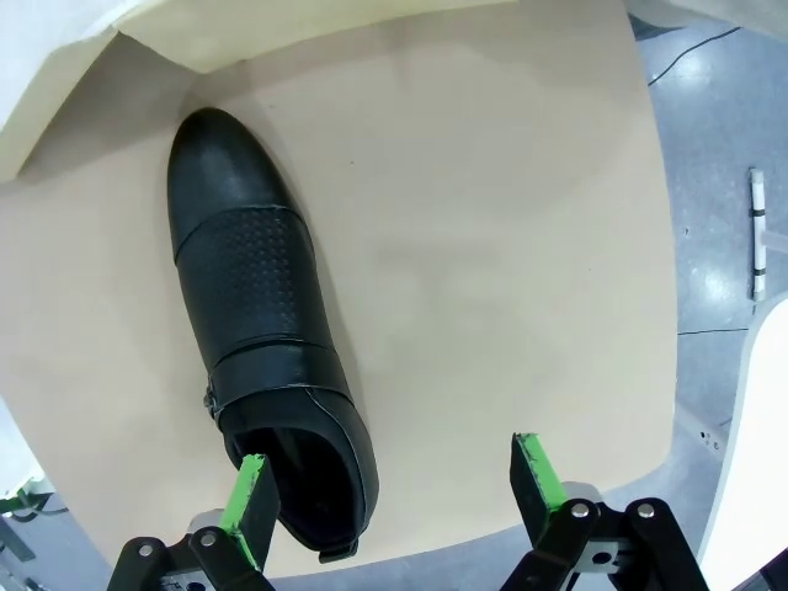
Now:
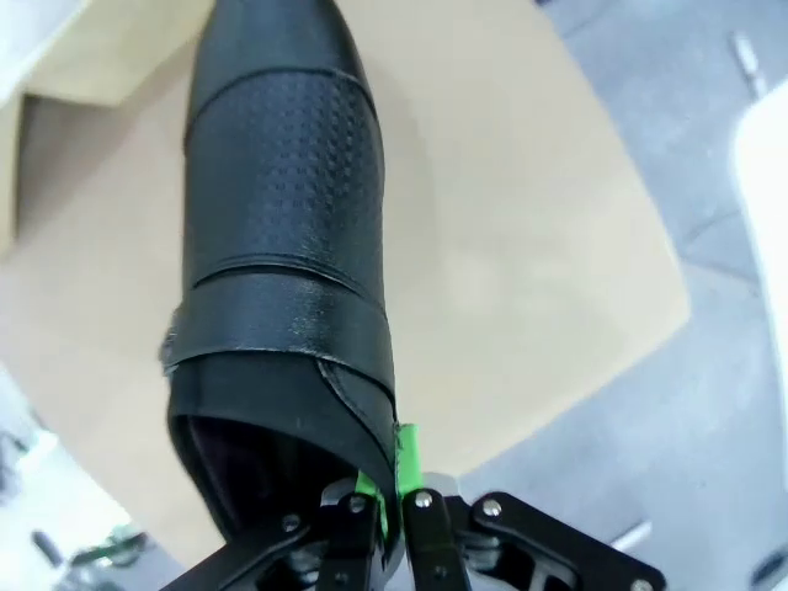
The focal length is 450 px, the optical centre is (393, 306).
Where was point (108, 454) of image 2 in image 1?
[56, 431]
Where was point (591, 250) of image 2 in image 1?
[616, 390]
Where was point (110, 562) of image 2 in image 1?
[11, 514]
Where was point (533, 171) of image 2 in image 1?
[602, 309]
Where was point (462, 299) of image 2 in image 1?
[492, 404]
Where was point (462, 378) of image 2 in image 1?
[461, 470]
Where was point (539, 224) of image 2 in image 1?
[586, 357]
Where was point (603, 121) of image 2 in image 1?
[675, 281]
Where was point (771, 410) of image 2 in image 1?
hidden
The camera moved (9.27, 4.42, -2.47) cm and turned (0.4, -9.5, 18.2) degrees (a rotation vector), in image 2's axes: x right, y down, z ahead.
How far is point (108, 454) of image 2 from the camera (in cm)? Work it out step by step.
Same point in image 1: (56, 431)
Lens distortion: too large to triangulate
Estimated depth: about 37.7 cm
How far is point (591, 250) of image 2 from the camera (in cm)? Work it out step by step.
Same point in image 1: (616, 390)
Lens distortion: too large to triangulate
Estimated depth: about 31.7 cm
